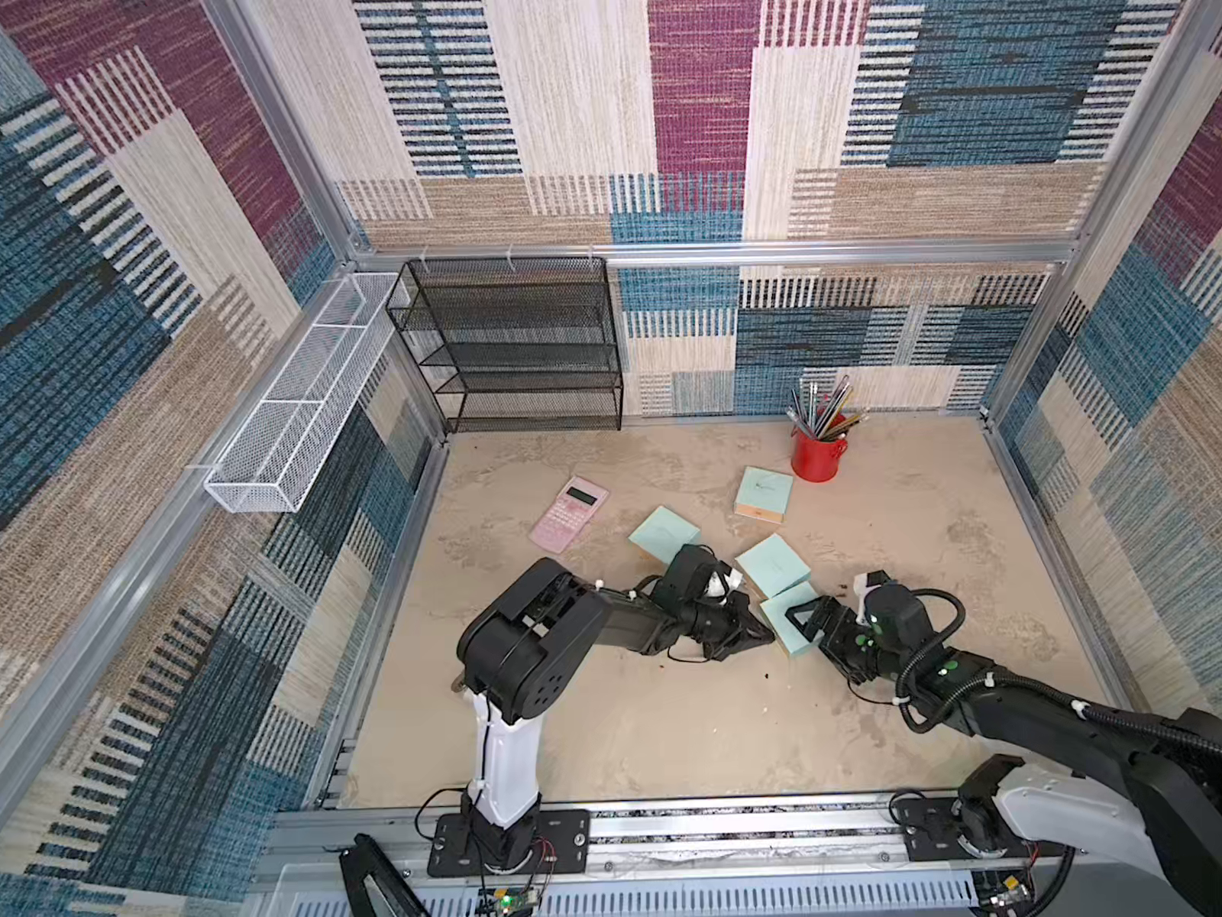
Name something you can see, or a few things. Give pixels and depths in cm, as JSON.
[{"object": "black wire shelf rack", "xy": [512, 325], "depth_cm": 108.5}, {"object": "pencils bundle in cup", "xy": [819, 415], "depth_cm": 108.5}, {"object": "red pencil cup", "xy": [812, 461], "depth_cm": 110.9}, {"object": "pink calculator", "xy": [560, 524], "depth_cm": 104.9}, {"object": "back mint jewelry box", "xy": [761, 494], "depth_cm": 106.4}]
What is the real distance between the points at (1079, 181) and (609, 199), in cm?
72.9
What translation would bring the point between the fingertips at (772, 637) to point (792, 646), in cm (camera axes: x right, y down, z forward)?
2.6, 0.5, -3.1
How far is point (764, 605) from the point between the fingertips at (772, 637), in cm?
5.0
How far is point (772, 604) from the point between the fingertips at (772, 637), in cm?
5.1
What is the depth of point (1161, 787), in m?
0.42
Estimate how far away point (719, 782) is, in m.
0.80
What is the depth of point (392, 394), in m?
1.10
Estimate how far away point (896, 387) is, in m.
1.23
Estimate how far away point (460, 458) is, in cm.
117.9
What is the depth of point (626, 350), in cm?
113.4
